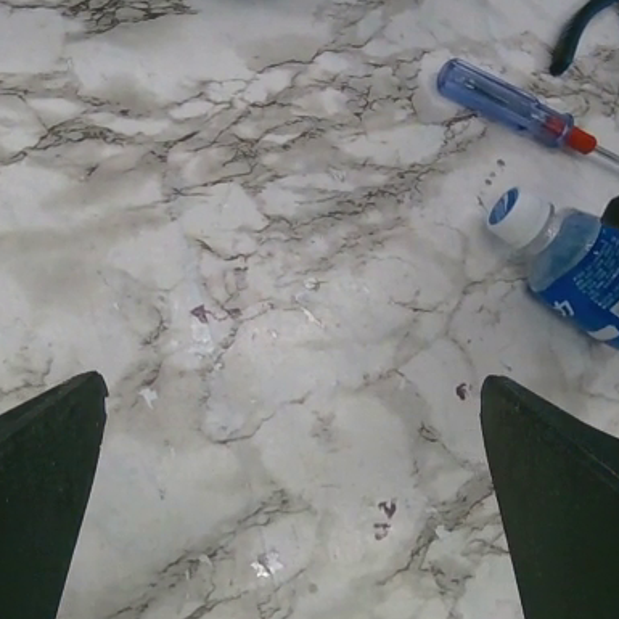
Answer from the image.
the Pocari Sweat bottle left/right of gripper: Right.
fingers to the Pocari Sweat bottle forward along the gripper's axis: 15.7 cm.
